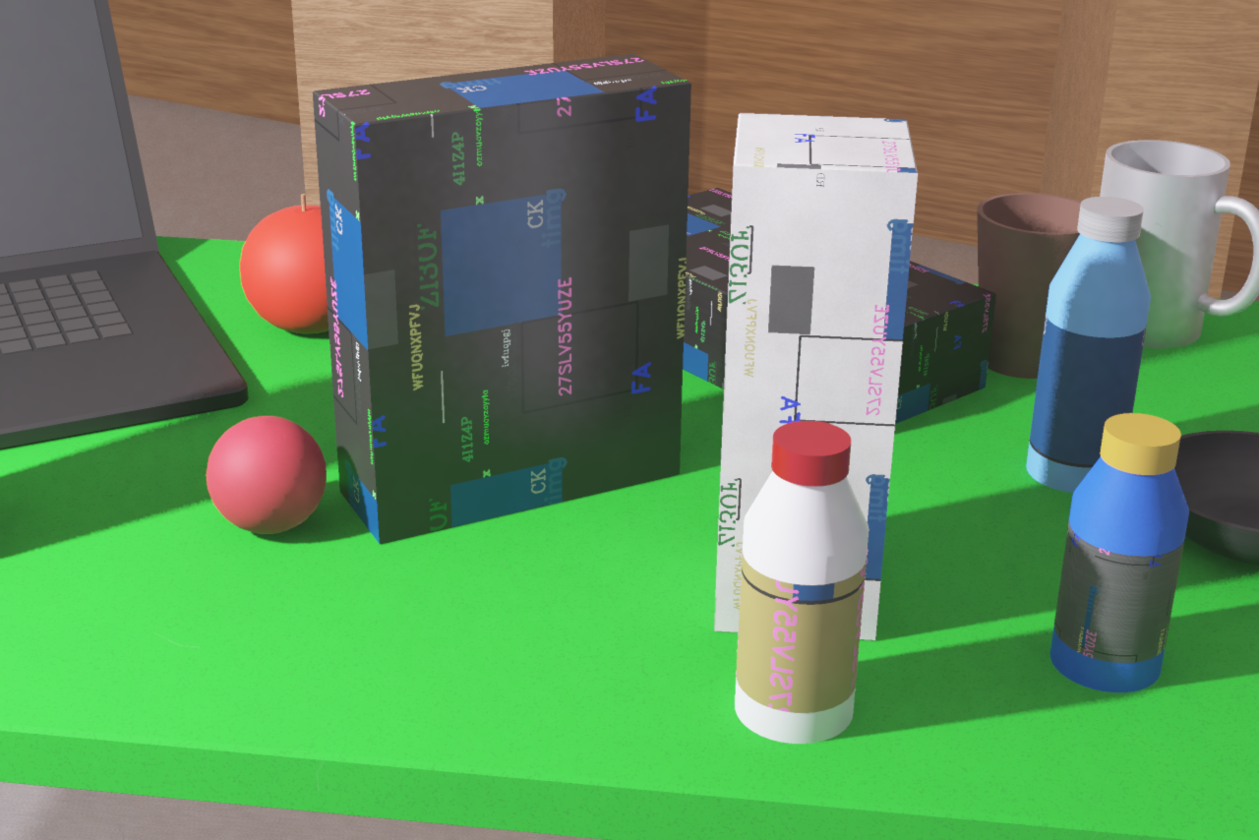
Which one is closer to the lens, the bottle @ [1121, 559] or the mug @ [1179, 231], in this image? The bottle is closest.
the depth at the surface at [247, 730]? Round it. The camera is 0.70 metres from the surface at [247, 730].
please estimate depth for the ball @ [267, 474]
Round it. About 0.81 metres from the camera.
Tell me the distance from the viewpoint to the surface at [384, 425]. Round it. Maybe 0.81 metres.
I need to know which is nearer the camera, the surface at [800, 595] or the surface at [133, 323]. The nearer one is the surface at [800, 595].
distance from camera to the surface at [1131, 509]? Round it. Its depth is about 0.70 metres.
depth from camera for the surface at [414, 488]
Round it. 0.83 metres from the camera.
